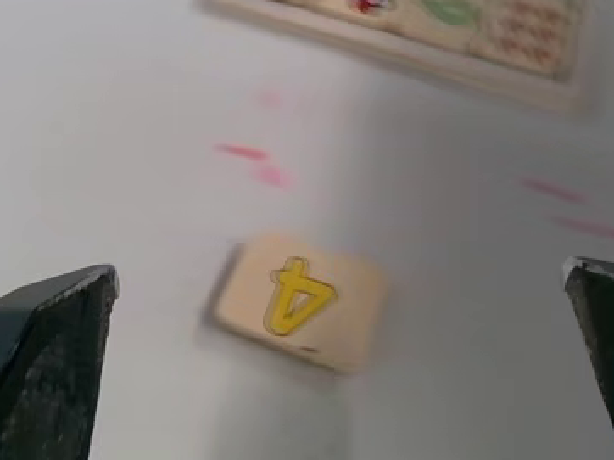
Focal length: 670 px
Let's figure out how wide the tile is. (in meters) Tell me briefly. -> roughly 0.037m
